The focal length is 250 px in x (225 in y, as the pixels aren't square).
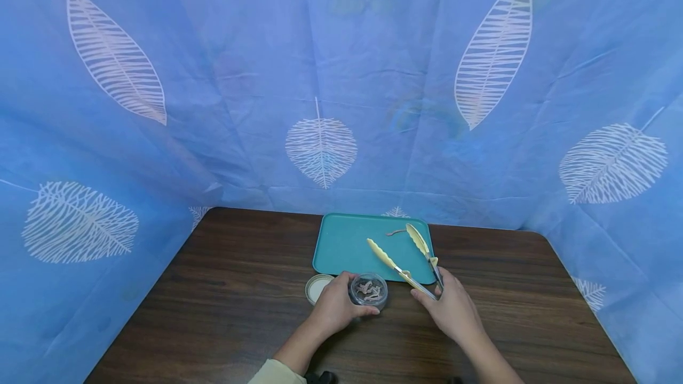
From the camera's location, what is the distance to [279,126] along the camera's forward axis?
0.541 metres

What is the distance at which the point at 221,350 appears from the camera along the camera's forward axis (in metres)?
0.506

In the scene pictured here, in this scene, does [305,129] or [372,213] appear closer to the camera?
[305,129]

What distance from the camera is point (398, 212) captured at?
73.6 centimetres

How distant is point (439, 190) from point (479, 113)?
0.234 metres

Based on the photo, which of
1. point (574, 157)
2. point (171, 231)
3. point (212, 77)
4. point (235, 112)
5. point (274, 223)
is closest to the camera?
point (212, 77)

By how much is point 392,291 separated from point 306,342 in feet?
0.876

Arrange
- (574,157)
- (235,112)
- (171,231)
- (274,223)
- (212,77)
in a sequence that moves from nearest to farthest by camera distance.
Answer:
(212,77), (235,112), (574,157), (171,231), (274,223)

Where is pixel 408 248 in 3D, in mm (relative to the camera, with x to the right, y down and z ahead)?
(207, 173, 706)

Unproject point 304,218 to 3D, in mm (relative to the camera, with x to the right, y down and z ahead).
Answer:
(-92, 91, 798)

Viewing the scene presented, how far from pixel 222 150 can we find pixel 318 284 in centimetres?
41.2

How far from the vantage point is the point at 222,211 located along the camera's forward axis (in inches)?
32.87

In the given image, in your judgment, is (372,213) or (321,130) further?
(372,213)

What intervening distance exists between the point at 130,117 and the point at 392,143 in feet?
1.680

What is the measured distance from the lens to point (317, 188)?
2.257ft

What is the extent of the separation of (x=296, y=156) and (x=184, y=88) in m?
0.258

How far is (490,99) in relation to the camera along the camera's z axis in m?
0.442

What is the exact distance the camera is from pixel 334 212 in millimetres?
760

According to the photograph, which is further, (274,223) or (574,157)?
(274,223)

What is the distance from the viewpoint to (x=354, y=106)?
500mm

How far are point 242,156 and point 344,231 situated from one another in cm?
34.9

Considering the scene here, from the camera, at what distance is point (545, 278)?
62.4 centimetres

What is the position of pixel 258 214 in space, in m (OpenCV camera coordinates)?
(-0.243, 0.079, 0.818)
